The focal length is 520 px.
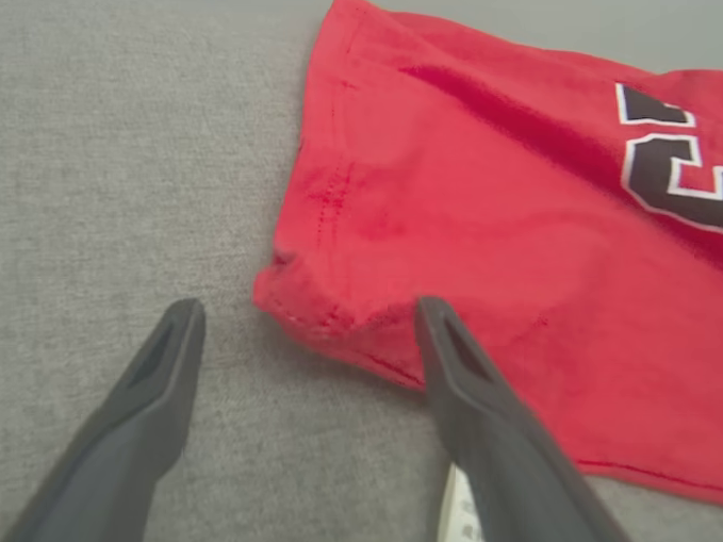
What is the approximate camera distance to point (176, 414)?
0.268 ft

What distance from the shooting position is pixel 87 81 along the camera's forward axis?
16.4 cm

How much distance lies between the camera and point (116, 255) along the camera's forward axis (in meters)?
0.123

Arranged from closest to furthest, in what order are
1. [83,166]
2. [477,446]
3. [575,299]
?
[477,446] → [83,166] → [575,299]

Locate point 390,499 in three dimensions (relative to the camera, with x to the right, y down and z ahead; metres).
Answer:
(0.006, 0.047, 0.111)

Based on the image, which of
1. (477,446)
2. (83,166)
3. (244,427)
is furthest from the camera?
(83,166)

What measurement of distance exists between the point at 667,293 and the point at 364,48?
0.158m

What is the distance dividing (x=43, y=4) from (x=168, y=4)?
5.5 centimetres

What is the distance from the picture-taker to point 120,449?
0.226 feet

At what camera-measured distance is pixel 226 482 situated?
10.1 centimetres

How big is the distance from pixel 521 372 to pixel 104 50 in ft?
0.582

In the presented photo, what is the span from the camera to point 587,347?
0.155m

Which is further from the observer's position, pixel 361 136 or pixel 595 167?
pixel 595 167

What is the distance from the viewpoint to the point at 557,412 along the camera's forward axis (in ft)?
0.448

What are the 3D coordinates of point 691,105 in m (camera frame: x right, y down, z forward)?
(0.154, -0.077, 0.250)

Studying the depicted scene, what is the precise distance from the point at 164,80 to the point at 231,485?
0.140m

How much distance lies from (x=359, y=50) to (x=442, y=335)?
0.181 meters

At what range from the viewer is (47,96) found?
0.153 meters

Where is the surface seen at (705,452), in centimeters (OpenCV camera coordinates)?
(9.0, 4.8, 14.6)

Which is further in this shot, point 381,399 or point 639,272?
point 639,272

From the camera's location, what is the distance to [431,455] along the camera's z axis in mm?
120

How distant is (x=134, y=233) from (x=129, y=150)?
3.4 centimetres

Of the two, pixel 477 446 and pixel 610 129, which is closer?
pixel 477 446
